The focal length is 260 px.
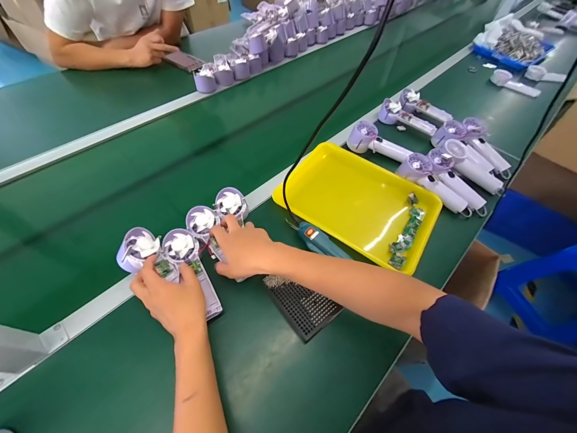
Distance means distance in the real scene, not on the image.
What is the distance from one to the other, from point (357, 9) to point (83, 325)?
145.6 cm

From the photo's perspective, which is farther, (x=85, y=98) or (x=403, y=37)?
(x=403, y=37)

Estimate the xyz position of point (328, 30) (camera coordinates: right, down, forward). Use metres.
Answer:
(0.165, -0.764, 1.050)

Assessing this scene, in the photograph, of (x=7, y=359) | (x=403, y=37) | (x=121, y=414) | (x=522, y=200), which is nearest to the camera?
(x=7, y=359)

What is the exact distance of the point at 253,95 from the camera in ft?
3.256

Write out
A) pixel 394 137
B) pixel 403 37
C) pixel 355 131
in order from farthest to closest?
pixel 403 37 > pixel 394 137 > pixel 355 131

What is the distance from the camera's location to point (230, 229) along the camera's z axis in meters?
0.465

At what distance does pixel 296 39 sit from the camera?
3.171 ft

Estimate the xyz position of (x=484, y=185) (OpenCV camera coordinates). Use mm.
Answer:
(502, -79, 656)

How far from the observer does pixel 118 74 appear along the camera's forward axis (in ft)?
2.994

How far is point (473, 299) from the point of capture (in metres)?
0.853

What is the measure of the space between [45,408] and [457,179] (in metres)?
0.900

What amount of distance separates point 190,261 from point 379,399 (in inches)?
17.75

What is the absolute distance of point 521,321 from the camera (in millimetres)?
1067

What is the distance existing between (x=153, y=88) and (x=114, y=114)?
194mm

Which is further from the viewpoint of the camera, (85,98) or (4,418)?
(85,98)

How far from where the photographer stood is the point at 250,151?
39.70 inches

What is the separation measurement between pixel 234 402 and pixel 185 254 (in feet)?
0.828

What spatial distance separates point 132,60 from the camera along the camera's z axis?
0.853 meters

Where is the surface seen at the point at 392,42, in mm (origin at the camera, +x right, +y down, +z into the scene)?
(614, -1029, 1515)

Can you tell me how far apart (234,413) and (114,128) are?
824 mm

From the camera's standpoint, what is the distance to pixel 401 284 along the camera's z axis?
35.2cm

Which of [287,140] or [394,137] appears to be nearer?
[394,137]
